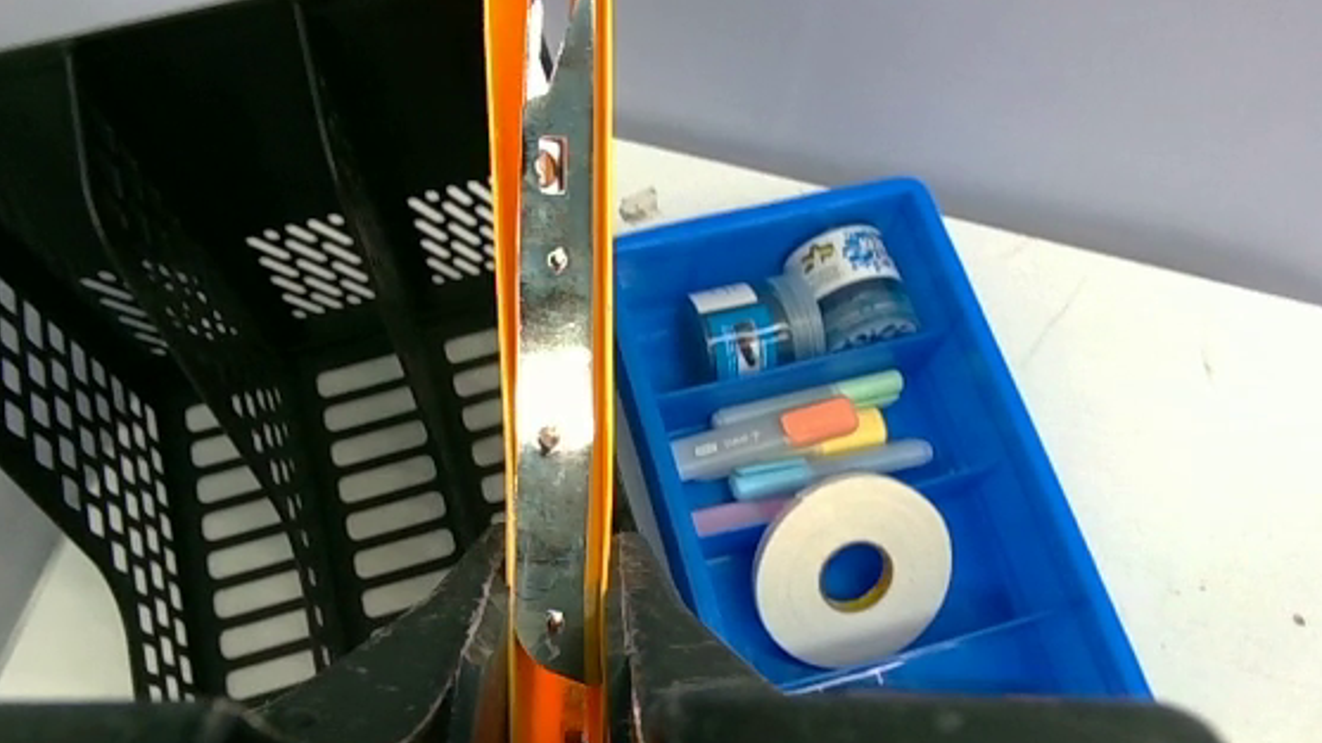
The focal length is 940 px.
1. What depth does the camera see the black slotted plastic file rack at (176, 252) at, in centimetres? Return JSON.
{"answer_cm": 39.2}
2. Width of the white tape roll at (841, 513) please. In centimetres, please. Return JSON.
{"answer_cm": 10.7}
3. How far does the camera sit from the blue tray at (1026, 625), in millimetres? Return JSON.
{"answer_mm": 504}
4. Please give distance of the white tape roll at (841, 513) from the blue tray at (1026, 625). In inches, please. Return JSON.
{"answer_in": 5.0}
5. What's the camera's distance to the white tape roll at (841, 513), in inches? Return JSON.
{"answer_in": 19.0}
